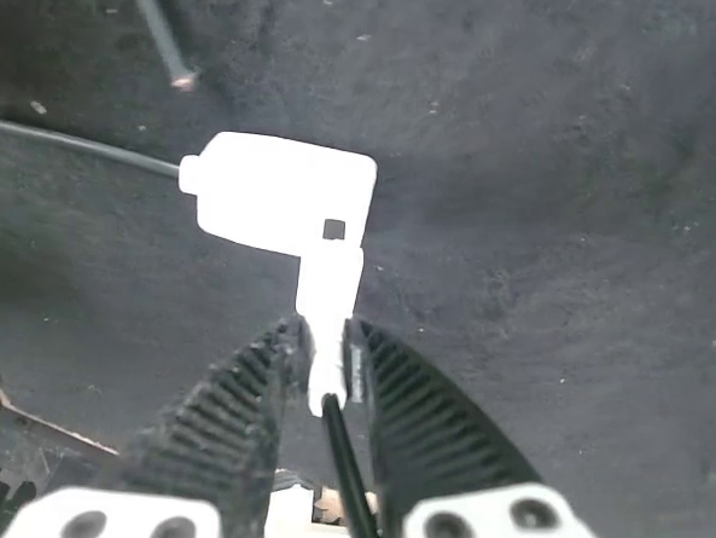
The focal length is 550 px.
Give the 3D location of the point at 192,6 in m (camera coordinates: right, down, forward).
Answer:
(-0.044, -0.070, 0.146)

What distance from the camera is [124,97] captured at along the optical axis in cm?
16.2

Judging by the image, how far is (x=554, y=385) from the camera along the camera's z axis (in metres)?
0.219

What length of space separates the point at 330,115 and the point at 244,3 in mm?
37

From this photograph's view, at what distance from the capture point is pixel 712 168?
0.164 meters

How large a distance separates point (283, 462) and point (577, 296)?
150 mm

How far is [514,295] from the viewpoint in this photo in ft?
0.639

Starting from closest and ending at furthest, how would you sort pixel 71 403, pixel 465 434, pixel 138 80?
pixel 465 434 → pixel 138 80 → pixel 71 403

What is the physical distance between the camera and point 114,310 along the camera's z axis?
21.0cm

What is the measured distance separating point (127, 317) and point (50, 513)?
14.5cm

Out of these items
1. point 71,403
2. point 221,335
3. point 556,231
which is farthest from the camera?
point 71,403

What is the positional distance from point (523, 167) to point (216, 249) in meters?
0.105

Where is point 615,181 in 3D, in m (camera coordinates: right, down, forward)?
(0.079, -0.027, 0.168)

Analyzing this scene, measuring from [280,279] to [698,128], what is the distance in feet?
0.455

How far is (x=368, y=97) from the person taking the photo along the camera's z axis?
15.7cm

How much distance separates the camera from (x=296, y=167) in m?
0.157

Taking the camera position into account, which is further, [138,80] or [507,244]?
[507,244]

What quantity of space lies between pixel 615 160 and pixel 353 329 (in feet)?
0.316

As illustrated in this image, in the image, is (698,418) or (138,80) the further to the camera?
(698,418)

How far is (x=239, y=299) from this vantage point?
20.3 cm

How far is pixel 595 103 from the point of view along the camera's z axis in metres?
0.155

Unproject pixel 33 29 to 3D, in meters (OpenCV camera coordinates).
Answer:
(-0.091, -0.067, 0.152)

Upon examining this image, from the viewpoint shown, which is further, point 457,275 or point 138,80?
point 457,275
